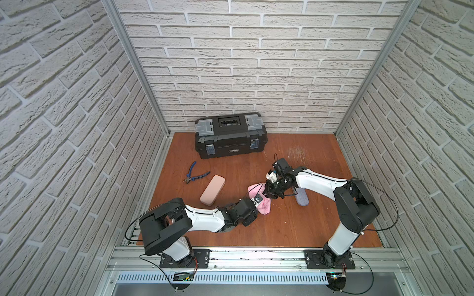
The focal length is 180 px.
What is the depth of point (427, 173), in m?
0.65
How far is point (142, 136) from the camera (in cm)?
96.8
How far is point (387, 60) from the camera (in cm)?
84.9
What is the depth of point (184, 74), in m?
0.95
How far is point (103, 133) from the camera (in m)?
0.69
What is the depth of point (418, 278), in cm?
70.3
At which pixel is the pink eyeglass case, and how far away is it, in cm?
(210, 195), 91.8 cm
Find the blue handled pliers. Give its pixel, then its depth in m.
(188, 178), 0.985 m
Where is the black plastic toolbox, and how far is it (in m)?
(218, 135), 0.972 m
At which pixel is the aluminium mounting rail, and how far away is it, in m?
(379, 260), 0.773 m
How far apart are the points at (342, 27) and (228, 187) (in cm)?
92.2
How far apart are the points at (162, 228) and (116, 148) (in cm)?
49.9
